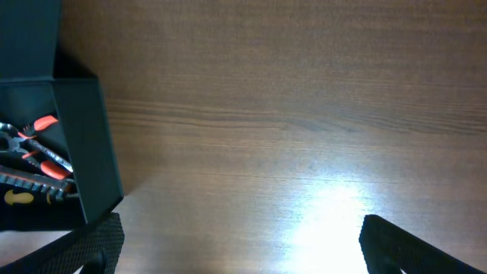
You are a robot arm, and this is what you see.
### what's the in-plane offset to the dark lid @ (x=29, y=16) from the tool tip's line
1: left 229 millimetres / down 79 millimetres
2: left 229 millimetres / up 79 millimetres
3: right 229 millimetres / down 79 millimetres
4: right 229 millimetres / up 79 millimetres
2

